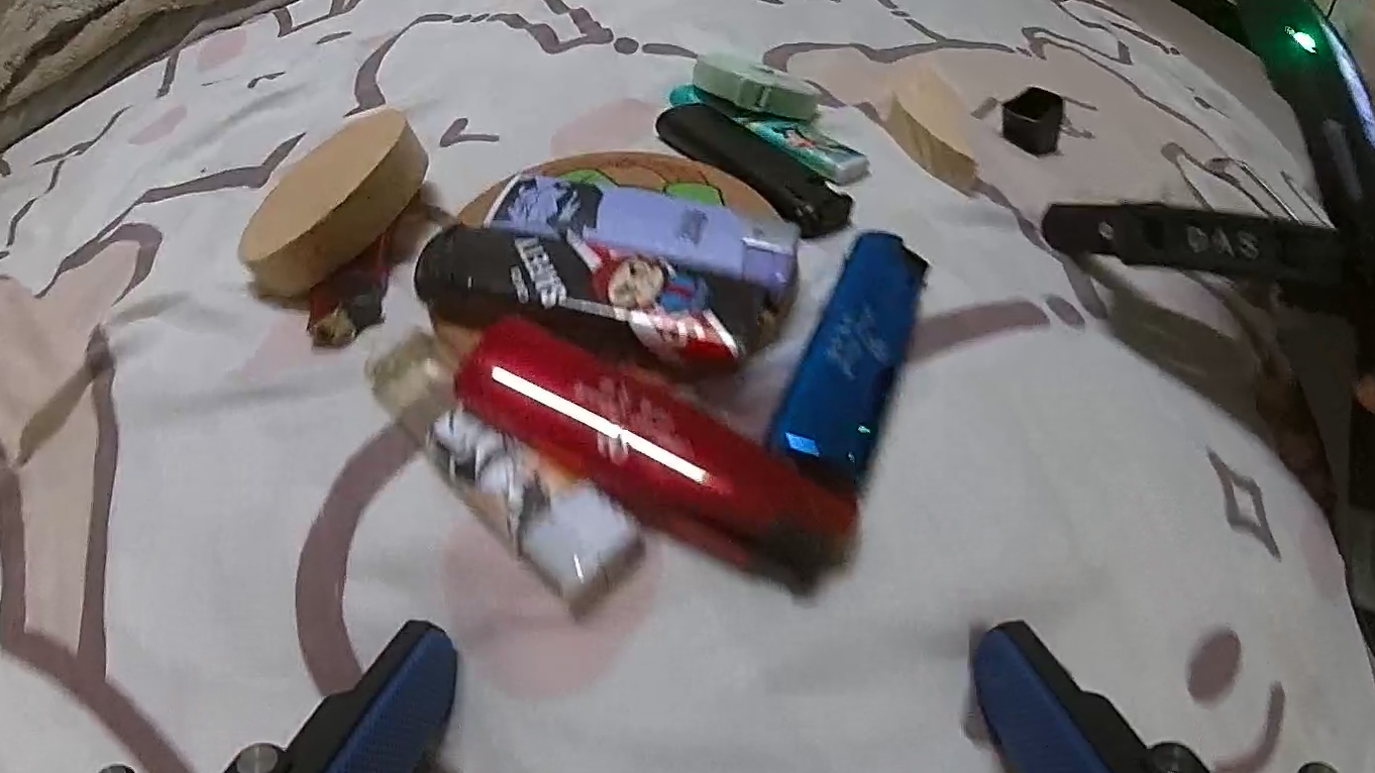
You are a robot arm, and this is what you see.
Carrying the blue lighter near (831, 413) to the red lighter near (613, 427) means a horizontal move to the left in the frame.
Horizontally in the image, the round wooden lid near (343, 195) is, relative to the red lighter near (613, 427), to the left.
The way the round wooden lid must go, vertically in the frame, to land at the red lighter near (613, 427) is down.
